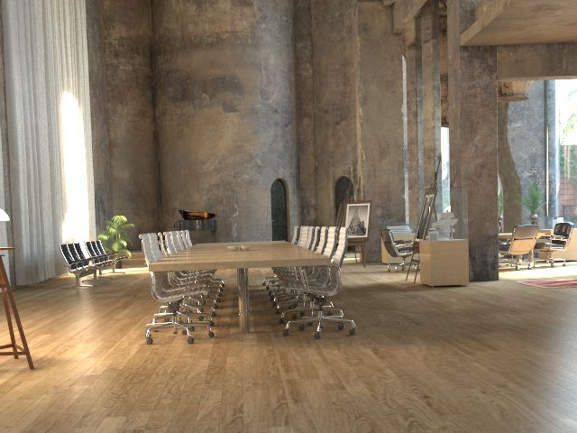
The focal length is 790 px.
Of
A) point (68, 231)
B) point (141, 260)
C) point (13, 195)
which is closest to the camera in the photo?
point (13, 195)

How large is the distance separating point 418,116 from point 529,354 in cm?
1570

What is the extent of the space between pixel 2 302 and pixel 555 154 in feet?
75.4

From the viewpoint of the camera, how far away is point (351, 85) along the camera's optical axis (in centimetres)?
2718

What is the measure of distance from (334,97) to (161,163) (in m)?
6.38

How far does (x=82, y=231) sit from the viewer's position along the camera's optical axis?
20281 mm

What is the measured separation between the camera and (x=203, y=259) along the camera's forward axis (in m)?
7.55

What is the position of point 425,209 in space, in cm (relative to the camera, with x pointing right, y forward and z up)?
(739, 4353, 33)

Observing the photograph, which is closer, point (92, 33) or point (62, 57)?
point (62, 57)

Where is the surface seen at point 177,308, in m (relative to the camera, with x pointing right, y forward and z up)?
(-1.06, 7.46, -0.87)

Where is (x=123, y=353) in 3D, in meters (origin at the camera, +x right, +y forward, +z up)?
(-1.43, 6.77, -1.19)

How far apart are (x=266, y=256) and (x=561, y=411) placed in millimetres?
3843

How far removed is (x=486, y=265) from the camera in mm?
13347

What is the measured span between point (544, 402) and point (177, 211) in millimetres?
23218

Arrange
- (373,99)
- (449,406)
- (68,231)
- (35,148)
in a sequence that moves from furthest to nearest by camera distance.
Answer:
1. (373,99)
2. (68,231)
3. (35,148)
4. (449,406)

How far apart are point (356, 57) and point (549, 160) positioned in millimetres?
12556

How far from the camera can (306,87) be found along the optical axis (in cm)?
2867

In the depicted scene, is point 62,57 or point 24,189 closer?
point 24,189

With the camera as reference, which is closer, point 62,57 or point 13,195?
point 13,195

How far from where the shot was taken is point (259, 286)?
45.1 feet

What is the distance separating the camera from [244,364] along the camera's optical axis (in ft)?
19.8

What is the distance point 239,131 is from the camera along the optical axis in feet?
87.2

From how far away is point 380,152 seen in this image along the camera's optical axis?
20.3m
